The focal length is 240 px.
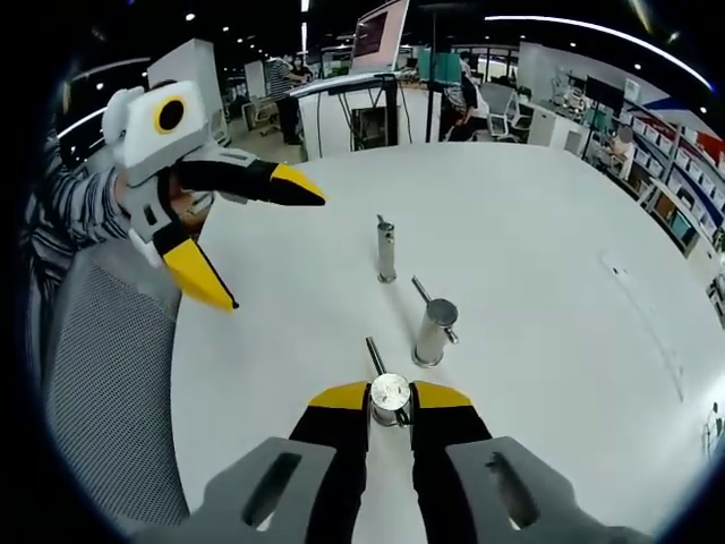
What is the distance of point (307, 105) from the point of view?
4.661ft

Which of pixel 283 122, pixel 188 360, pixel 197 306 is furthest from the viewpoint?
pixel 283 122

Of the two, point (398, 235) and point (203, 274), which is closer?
point (203, 274)

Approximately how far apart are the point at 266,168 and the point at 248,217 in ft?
0.668

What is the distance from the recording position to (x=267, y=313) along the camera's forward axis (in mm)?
214

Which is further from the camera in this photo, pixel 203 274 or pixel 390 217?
pixel 390 217

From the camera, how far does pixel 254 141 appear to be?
3.191 m

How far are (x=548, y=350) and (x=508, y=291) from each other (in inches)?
2.96

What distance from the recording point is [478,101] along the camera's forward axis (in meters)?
1.633

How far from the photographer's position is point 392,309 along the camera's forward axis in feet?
0.700

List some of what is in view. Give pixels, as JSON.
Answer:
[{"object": "grey mesh chair", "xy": [114, 374]}]

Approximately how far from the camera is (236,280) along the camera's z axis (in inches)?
9.57

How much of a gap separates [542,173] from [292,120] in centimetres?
316.8

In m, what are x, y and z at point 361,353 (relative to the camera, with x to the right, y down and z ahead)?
(-0.012, 0.061, 0.187)

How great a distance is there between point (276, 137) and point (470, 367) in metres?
4.059

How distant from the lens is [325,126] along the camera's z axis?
1559 mm

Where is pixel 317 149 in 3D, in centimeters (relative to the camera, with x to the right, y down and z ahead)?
(-47.3, -102.1, 167.8)

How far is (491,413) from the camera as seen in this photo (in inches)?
5.77
